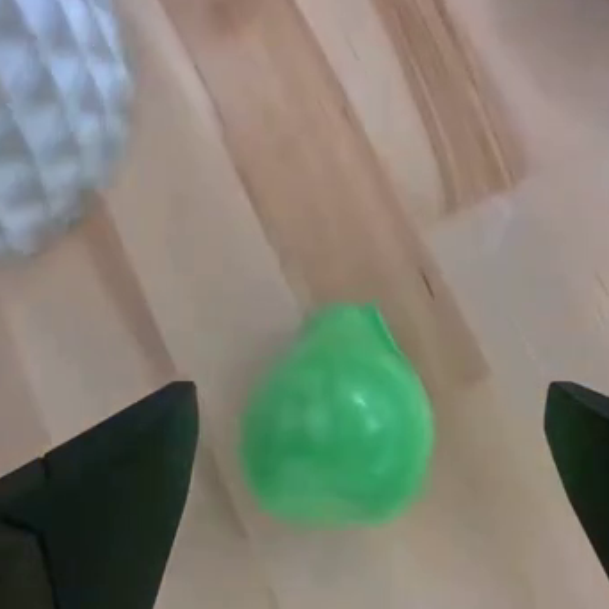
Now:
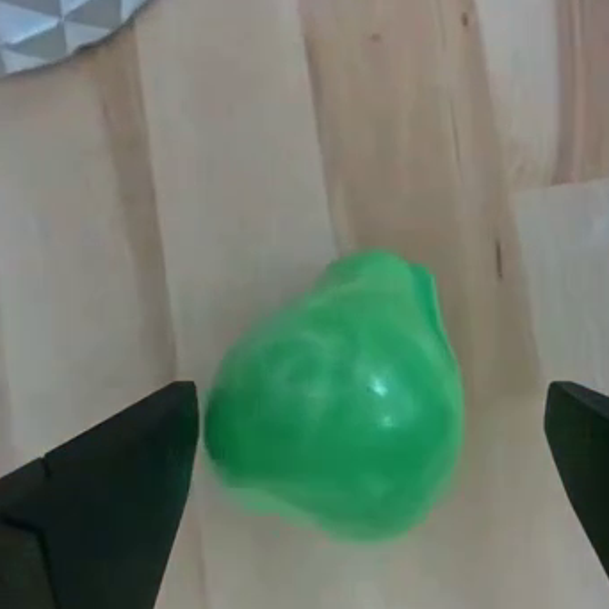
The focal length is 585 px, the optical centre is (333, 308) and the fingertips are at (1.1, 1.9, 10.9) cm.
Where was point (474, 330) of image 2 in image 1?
[424, 342]
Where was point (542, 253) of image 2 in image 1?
[456, 269]
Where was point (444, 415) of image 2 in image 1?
[413, 407]
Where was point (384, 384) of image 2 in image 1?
[363, 396]
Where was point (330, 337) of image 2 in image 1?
[313, 373]
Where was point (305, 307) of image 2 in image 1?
[291, 359]
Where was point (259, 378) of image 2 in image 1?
[271, 422]
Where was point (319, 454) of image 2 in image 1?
[334, 459]
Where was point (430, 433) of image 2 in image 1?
[407, 425]
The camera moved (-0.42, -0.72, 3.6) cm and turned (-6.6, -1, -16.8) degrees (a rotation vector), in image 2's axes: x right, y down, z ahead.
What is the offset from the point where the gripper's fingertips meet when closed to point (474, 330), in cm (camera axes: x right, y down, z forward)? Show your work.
Same point in image 1: (424, 342)
Lens distortion: small
Without the rotation = (424, 342) rotated by (6.6, 1, 16.8) degrees = (430, 302)
Shift in x = 430 - 474 = -44 px
Pixels from centre = 430 - 333 = 97 px
Depth = (focal length * move right - pixels from centre * move ahead) / shift = (585 * (-0.42) - 97 * 3.6) / (-44) = (-245.7 - 349.2) / (-44) = -594.9 / (-44) = 13.5 cm
Right of the camera = (x - centre x) * depth / focal length = (474 - 333) * 13.5 / 585 = 3.3 cm
Down from the camera = (y - centre y) * depth / focal length = (330 - 308) * 13.5 / 585 = 0.5 cm
From the fingertips = (right, down, depth) - fingertips = (3.3, 0.5, 13.5) - (1.1, 1.9, 10.9) = (2.2, -1.4, 2.6) cm
If I closed now, would that point be between the fingertips? no
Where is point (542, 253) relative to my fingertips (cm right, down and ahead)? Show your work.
Same point in image 1: (456, 269)
Lens distortion: small
Without the rotation = (456, 269) rotated by (6.6, 1, 16.8) degrees = (484, 241)
Shift in x = 484 - 542 = -58 px
Pixels from centre = 484 - 333 = 151 px
Depth = (focal length * move right - pixels from centre * move ahead) / shift = (585 * (-0.42) - 151 * 3.6) / (-58) = (-245.7 - 543.6) / (-58) = -789.3 / (-58) = 13.6 cm
Right of the camera = (x - centre x) * depth / focal length = (542 - 333) * 13.6 / 585 = 4.9 cm
Down from the camera = (y - centre y) * depth / focal length = (253 - 308) * 13.6 / 585 = -1.3 cm
From the fingertips = (right, down, depth) - fingertips = (4.9, -1.3, 13.6) - (1.1, 1.9, 10.9) = (3.8, -3.2, 2.7) cm
If I closed now, would that point be between the fingertips? no
